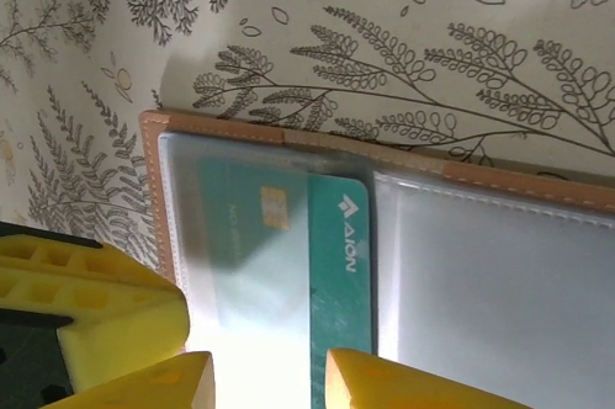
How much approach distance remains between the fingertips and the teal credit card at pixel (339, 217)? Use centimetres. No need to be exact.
About 3 centimetres along the axis.
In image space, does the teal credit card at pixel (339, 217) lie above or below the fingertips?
The teal credit card at pixel (339, 217) appears above the fingertips in the frame.
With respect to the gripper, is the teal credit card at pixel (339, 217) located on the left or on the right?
It's right for the teal credit card at pixel (339, 217).
